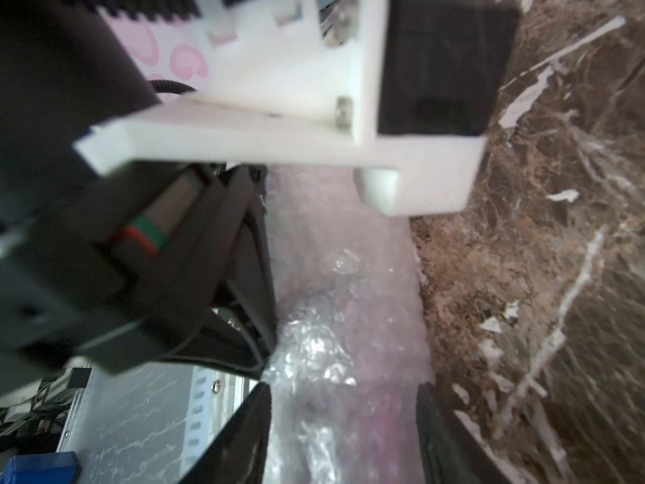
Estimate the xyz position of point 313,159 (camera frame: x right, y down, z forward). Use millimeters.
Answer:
(-2, -17, 61)

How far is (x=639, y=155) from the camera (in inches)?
3.86

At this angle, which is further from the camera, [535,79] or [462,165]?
[535,79]

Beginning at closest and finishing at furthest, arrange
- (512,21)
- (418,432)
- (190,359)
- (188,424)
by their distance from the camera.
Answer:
(512,21) < (418,432) < (190,359) < (188,424)

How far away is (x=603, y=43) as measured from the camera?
0.119 meters

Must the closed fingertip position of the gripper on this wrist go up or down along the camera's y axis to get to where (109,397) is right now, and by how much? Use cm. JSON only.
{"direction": "down", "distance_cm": 15.6}

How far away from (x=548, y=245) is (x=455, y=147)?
82 millimetres

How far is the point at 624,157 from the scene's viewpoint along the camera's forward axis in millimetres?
101

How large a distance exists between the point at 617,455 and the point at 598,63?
0.494 feet

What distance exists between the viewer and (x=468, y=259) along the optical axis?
0.427 ft

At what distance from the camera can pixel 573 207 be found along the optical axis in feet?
0.352

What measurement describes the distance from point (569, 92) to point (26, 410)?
102.0cm

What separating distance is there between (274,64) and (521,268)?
121 millimetres

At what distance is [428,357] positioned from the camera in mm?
122

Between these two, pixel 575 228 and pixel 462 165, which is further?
pixel 575 228

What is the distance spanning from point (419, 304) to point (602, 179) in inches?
3.54

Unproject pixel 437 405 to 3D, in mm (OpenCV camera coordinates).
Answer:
(35, 45, 78)

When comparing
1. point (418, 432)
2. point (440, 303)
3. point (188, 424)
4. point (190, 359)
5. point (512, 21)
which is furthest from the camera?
point (188, 424)

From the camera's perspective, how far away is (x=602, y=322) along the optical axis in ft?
0.299

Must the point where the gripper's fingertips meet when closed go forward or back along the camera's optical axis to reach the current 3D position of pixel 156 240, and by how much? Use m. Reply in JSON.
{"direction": "back", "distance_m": 0.039}

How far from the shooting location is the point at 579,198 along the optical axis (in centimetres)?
10.7

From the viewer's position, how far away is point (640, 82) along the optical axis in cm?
10.5

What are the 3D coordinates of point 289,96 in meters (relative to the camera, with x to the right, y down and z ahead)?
(-0.008, -0.033, 0.067)

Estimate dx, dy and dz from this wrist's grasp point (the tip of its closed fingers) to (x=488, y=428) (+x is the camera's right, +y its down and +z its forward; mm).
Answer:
(60, 19, 10)

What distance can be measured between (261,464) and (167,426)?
24.8 cm

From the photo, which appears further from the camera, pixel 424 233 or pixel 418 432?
pixel 424 233

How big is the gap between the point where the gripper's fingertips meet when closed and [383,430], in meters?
0.020
